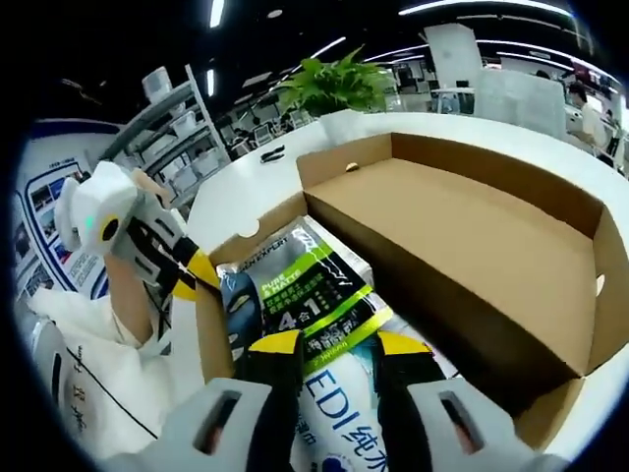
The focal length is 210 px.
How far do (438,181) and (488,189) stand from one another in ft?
0.192

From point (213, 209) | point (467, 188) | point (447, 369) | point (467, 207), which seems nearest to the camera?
point (447, 369)

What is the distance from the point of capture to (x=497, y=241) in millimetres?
103

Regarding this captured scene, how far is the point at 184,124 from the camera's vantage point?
5.241ft

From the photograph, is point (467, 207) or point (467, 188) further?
point (467, 188)

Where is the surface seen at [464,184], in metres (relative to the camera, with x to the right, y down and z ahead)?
(0.143, -0.059, 0.180)

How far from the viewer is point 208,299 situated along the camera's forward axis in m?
0.176

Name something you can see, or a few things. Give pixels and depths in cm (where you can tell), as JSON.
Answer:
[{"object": "white pack", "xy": [338, 433]}, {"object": "potted plant", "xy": [329, 92], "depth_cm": 49.5}, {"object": "pouch", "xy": [295, 296], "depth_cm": 15.5}]

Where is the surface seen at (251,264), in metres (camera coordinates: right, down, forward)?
(-0.082, 0.025, 0.205)

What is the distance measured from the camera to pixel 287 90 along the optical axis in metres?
0.556

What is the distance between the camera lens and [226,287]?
19.2 centimetres

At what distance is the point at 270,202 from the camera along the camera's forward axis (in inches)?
19.45

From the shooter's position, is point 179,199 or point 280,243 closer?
point 280,243

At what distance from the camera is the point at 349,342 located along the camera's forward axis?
0.374 feet

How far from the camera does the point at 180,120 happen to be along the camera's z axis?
1.553 m

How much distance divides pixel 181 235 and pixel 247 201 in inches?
16.87

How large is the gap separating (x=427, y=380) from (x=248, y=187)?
751 mm

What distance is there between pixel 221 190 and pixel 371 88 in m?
0.754
